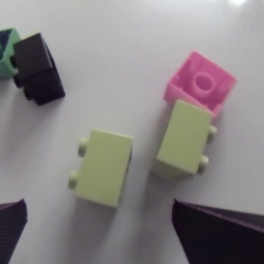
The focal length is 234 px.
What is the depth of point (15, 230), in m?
0.096
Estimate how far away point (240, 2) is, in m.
0.160
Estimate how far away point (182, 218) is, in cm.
10.1
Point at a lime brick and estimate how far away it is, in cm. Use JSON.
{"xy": [103, 164], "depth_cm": 9.9}
